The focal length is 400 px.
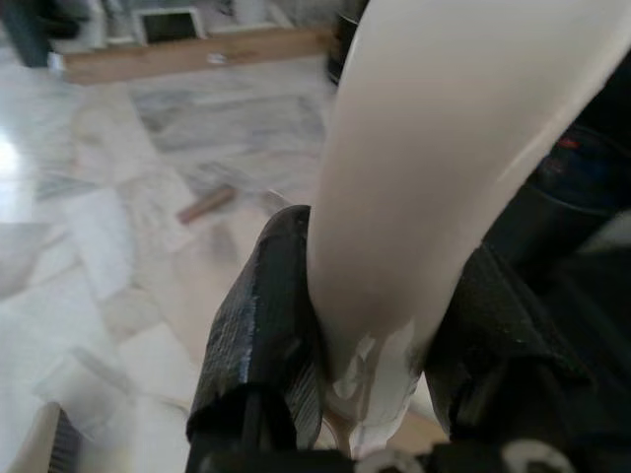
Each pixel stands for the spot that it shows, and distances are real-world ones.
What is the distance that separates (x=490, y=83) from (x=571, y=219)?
2.950 feet

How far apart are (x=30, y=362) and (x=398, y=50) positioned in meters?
0.981

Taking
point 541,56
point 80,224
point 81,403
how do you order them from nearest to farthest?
point 541,56 → point 81,403 → point 80,224

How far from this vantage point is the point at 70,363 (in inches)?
31.56

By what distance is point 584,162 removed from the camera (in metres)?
0.852

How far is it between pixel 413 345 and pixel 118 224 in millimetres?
1093

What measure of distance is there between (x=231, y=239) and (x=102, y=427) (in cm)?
46.8

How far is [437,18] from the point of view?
0.071 meters

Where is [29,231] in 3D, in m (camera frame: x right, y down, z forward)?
(-0.720, 0.000, 0.999)

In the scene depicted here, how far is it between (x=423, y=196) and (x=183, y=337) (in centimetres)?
84.8

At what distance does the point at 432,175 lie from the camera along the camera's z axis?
0.254ft

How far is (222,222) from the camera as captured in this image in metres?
1.039

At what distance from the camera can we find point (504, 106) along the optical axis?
0.070 meters

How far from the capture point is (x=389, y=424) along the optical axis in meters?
0.085

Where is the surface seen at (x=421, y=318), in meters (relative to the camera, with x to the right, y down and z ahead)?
(0.016, 0.014, 0.063)

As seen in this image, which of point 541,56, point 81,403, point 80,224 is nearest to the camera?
point 541,56

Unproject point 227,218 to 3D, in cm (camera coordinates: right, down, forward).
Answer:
(-23.5, -3.4, 105.0)

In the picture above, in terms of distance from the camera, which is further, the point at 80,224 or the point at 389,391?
the point at 80,224

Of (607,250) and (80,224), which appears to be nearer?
(607,250)

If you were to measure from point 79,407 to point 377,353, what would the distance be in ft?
2.907

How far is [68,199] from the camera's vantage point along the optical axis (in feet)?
3.527

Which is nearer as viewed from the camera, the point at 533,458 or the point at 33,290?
the point at 533,458

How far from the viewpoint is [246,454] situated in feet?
0.214
